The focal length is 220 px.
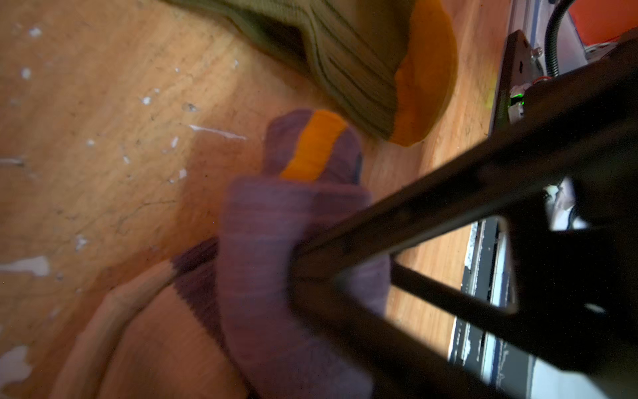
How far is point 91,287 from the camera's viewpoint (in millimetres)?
62

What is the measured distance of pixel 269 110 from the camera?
9.0cm

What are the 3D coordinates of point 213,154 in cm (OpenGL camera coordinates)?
(-3.9, 1.3, -7.9)

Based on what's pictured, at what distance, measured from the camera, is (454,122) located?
154 millimetres

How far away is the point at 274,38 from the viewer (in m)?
0.09

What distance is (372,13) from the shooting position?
0.11m

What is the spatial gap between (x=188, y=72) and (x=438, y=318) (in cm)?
17.1

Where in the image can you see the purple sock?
(269, 241)

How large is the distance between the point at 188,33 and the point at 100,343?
0.301ft

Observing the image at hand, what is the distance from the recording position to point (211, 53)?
81 mm

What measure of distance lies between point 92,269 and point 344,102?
4.12 inches

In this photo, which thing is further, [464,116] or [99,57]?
[464,116]

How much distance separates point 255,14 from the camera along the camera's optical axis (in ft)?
0.29

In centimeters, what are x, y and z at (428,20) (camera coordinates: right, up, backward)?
(5.2, 8.0, -11.1)

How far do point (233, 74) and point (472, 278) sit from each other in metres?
0.18

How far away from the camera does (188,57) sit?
0.08 meters

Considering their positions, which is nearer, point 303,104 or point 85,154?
point 85,154

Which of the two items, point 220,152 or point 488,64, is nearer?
point 220,152
